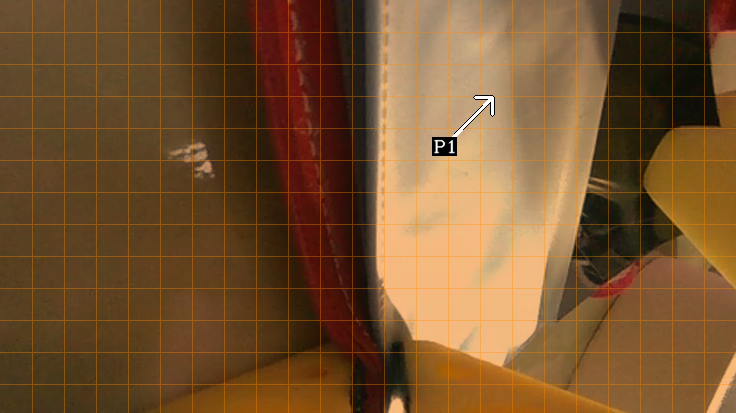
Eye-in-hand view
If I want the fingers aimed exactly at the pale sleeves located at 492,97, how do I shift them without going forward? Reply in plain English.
Move 16 millimetres to the right and 40 millimetres up to align with the pale sleeves located at 492,97.

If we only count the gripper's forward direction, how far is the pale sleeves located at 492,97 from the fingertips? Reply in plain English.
Roughly 7 millimetres ahead of the tips.

